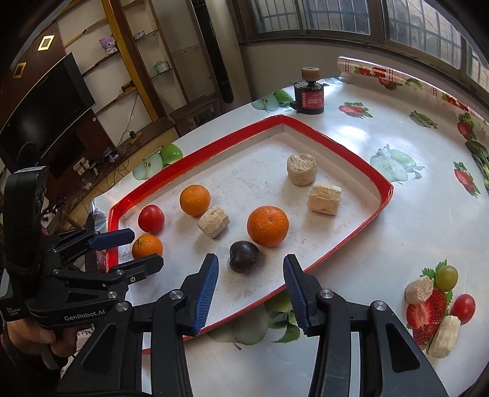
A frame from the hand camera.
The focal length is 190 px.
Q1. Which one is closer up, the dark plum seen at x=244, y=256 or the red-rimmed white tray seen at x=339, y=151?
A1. The dark plum.

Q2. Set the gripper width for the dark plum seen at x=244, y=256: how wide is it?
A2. 2.4 centimetres.

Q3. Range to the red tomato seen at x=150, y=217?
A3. 19.2 centimetres.

